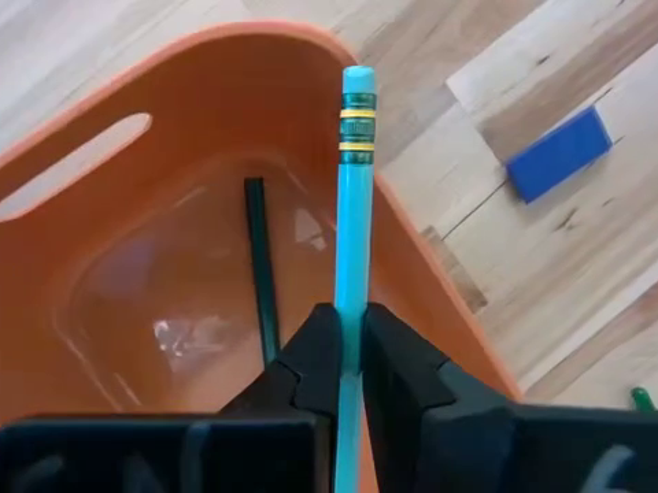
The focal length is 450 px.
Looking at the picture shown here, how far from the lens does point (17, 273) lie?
5.35 inches

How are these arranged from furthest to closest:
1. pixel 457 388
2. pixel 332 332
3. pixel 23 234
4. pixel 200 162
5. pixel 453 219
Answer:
pixel 453 219, pixel 200 162, pixel 23 234, pixel 332 332, pixel 457 388

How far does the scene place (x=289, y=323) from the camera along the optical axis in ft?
0.589

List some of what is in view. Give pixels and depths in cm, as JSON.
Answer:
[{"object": "orange bin", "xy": [144, 234], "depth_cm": 16.7}, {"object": "dark pencil", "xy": [263, 274], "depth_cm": 17.3}, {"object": "teal pencil", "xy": [348, 234], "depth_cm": 9.3}]

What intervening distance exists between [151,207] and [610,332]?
0.206 m

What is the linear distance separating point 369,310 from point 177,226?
100 mm

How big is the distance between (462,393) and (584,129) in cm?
17.3

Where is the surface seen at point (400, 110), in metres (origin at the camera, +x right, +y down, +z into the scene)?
(0.029, -0.055, 0.182)

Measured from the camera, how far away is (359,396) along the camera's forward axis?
0.296ft

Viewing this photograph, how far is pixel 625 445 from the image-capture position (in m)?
0.036

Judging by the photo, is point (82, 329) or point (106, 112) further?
point (82, 329)

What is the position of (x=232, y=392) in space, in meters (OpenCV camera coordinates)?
(-0.039, 0.059, 0.178)

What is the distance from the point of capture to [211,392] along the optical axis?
0.176m

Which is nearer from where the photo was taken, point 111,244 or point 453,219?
point 111,244

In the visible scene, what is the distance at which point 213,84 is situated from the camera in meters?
0.113

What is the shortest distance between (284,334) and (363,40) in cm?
12.2

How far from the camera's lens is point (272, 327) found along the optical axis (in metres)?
0.175

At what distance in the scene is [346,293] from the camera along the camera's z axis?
0.096 metres
